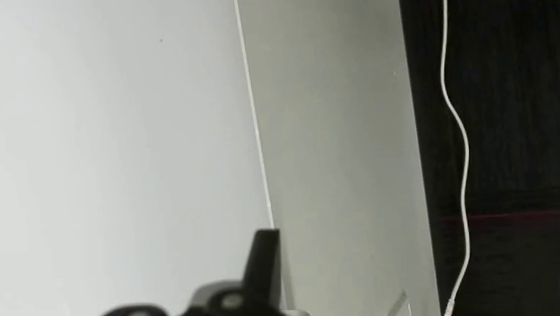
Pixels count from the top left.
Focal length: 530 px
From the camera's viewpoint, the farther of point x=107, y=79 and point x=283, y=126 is point x=283, y=126.
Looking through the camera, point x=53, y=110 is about three hundred twenty-seven millimetres away.
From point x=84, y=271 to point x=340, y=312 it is four hundred forty-seven millimetres.
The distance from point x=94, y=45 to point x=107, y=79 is twenty-two millimetres.
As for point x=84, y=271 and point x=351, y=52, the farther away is point x=351, y=52.
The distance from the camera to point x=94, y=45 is three hundred sixty-three millimetres.
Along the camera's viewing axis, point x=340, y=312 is seven hundred six millimetres out.
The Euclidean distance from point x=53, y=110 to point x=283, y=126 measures three hundred twenty-four millimetres.
